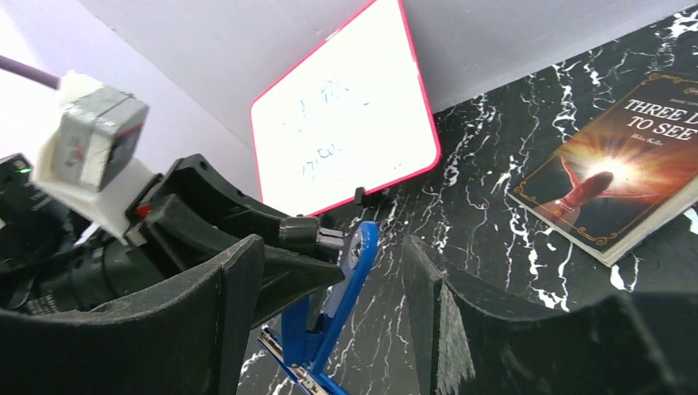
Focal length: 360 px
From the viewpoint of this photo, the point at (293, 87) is 70 centimetres away.
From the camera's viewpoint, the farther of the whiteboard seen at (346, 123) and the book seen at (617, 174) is the whiteboard.
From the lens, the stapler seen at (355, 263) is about 24 centimetres away.
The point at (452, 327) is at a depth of 8 centimetres.
